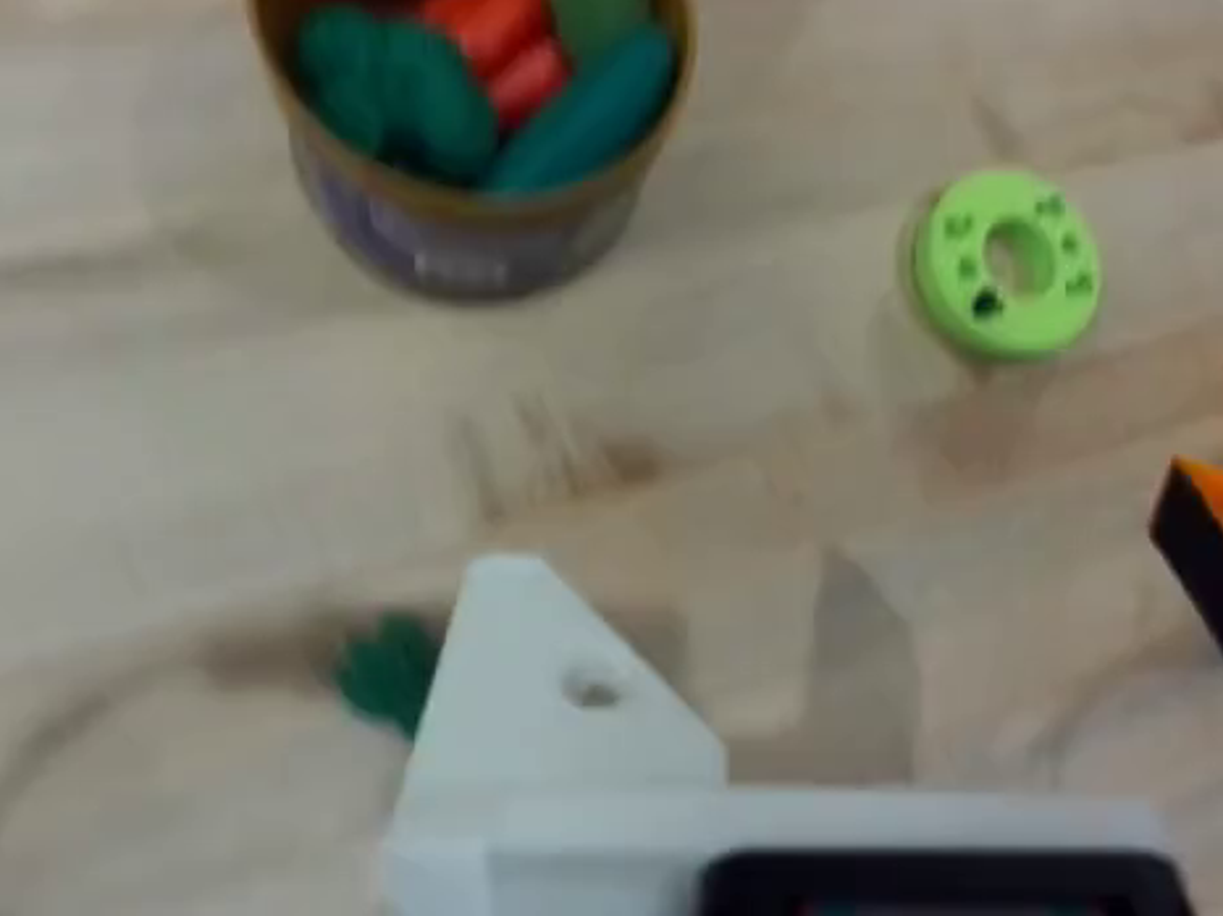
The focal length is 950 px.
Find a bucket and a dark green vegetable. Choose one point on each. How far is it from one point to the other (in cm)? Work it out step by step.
Bucket: at (471, 103), depth: about 31.2 cm
Dark green vegetable: at (384, 673), depth: about 32.7 cm
Offset across the image: about 19.2 cm
Depth offset = 32.7 - 31.2 = 1.5 cm
Straight-line distance = sqrt(offset across the image^2 + depth offset^2) = sqrt(19.2^2 + 1.5^2) = 19.3 cm
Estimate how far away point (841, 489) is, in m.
0.410
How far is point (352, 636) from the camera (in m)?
0.344
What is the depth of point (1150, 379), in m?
0.466
